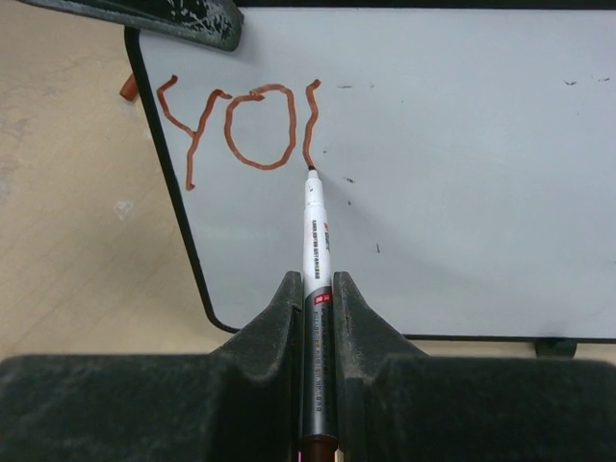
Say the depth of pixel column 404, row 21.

15.5cm.

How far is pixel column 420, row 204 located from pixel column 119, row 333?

24.2cm.

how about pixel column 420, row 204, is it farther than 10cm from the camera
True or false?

True.

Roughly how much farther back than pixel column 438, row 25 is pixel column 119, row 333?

16.1cm.

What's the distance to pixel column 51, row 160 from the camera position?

35.6cm.

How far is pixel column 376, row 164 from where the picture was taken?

19.5cm.

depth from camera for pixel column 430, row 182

19.9cm.

